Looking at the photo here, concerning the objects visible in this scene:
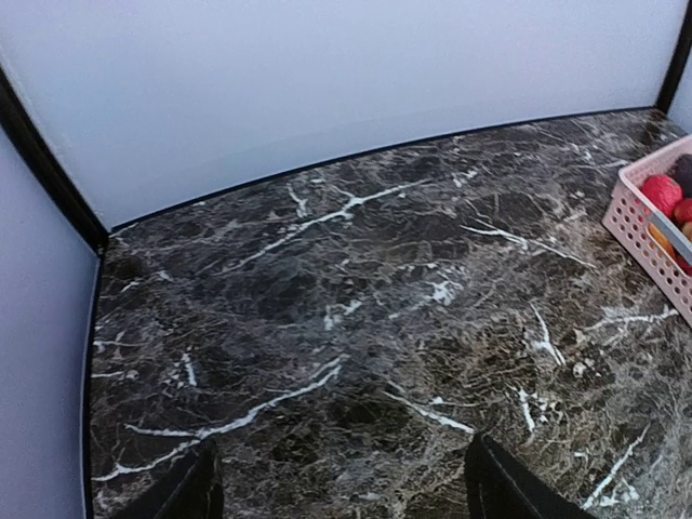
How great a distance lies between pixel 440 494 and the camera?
0.814 feet

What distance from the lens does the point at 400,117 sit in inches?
20.20

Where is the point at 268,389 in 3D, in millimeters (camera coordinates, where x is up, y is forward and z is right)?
(-118, 323, -62)

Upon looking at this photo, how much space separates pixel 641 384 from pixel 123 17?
673 millimetres

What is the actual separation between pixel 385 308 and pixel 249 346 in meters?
0.14

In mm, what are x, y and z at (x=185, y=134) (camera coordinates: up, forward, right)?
(169, 448, -202)

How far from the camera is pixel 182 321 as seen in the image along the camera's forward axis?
37.8 centimetres

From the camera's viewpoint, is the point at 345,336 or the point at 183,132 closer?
the point at 345,336

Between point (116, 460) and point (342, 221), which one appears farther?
point (342, 221)

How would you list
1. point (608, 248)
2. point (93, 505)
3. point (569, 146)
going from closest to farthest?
point (93, 505) < point (608, 248) < point (569, 146)

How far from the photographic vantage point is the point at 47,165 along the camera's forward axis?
0.39 m

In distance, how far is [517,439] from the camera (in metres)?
0.27

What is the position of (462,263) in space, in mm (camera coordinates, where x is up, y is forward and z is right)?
(-2, 382, 134)

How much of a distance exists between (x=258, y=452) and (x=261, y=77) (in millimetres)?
417

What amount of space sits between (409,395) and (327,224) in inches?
8.72

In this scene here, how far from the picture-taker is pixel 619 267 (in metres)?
0.35

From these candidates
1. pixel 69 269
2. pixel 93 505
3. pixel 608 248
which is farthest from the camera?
pixel 69 269

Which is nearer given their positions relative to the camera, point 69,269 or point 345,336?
point 345,336

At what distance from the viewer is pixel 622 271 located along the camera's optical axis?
1.134 feet

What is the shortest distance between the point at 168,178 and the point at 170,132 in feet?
0.26

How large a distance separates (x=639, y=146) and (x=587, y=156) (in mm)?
148

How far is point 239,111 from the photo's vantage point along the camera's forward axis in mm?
447

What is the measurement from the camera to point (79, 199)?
0.46 meters
